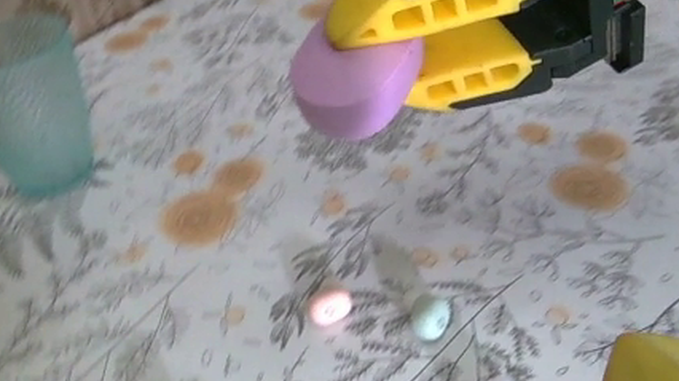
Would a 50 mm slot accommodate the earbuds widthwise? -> Yes.
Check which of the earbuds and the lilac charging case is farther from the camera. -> earbuds
